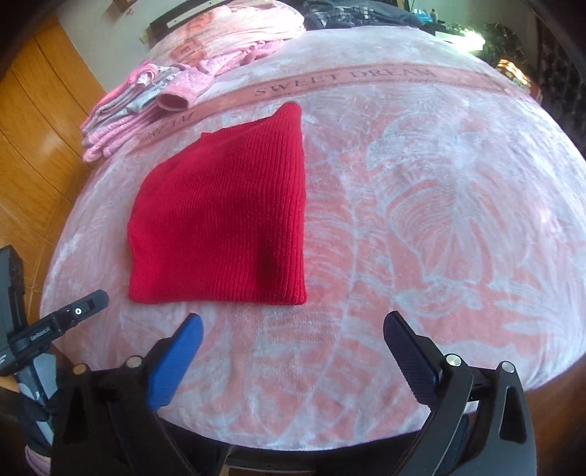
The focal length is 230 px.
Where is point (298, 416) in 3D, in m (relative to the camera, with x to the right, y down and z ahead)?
(0.004, 0.129, 0.139)

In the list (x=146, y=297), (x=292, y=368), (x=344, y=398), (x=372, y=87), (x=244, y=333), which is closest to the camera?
(x=344, y=398)

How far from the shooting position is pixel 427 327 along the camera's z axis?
14.5cm

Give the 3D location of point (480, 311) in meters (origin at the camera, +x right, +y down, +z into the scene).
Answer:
(0.157, 0.052, 0.134)

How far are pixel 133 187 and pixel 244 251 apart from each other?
14.34 inches

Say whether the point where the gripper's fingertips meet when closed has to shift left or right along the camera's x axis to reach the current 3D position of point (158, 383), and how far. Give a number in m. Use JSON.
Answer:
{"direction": "left", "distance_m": 0.049}

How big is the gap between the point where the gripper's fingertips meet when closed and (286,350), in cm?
6.1

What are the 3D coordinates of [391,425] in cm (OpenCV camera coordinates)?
(7.3, 13.1, 11.7)

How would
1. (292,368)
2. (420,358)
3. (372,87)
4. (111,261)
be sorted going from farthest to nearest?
(372,87)
(111,261)
(292,368)
(420,358)

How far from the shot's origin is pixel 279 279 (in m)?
0.172

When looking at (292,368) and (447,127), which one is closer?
(292,368)

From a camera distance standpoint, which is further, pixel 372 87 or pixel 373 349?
pixel 372 87

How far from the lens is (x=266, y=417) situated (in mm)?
143

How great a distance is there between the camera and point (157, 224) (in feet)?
0.758

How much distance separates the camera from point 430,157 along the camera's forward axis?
21.7cm

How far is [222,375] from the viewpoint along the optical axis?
0.553ft

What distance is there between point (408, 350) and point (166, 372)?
10.0cm

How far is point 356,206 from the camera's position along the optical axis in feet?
0.702

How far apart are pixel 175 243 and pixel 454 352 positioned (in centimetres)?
28.7

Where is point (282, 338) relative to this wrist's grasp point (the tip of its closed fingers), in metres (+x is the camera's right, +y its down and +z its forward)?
(-0.010, 0.037, 0.046)

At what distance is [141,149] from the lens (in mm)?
465

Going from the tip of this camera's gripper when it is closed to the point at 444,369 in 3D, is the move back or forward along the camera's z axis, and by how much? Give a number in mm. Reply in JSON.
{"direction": "back", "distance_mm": 70}

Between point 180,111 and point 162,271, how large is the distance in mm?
535

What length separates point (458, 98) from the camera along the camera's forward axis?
262mm

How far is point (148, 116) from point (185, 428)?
2.687 ft

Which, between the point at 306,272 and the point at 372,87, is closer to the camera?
the point at 306,272

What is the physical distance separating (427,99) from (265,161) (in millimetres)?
320
